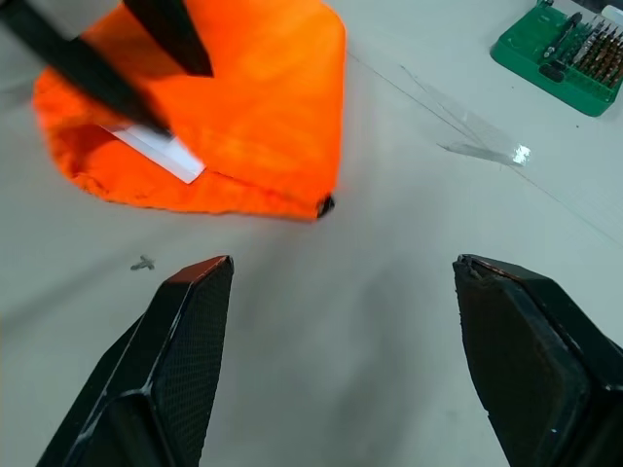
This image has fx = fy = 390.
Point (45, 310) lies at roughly 0.132 metres from the camera.
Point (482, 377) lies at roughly 0.081 metres from the camera.
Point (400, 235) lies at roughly 0.184 metres from the camera.
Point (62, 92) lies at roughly 0.153 metres from the camera.
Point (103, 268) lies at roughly 0.145 metres from the camera.
